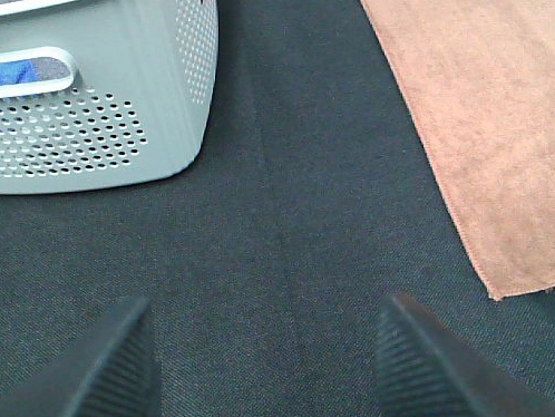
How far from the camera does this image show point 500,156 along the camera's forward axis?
1.496 feet

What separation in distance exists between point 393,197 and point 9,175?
1.014 ft

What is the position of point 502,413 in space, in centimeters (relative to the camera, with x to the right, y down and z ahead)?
(3.0, 2.7, 7.6)

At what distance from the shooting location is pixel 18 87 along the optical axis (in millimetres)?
361

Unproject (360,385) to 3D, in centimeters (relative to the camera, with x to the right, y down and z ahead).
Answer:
(5.2, 11.1, 35.2)

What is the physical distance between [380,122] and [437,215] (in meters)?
0.11

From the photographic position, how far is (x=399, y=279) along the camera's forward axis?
0.40 m

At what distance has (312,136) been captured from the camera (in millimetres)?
485

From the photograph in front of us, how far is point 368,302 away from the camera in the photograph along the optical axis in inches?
15.17

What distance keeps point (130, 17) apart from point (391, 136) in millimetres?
242

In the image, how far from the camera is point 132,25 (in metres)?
0.34

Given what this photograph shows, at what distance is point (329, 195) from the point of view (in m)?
0.45

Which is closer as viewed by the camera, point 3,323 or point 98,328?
point 98,328

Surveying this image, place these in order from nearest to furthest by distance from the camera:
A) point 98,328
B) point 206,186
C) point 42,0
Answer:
1. point 98,328
2. point 42,0
3. point 206,186

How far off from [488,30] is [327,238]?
0.30 meters

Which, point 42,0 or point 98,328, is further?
point 42,0

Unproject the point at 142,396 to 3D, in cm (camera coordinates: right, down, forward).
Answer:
(-2.9, 4.0, 11.8)

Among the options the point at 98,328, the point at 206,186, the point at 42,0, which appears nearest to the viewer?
the point at 98,328

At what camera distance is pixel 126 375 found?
10.5 centimetres

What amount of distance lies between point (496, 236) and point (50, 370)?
380mm

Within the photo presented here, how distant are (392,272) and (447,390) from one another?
31.6 cm

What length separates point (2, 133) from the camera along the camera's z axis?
398 mm

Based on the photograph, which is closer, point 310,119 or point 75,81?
point 75,81
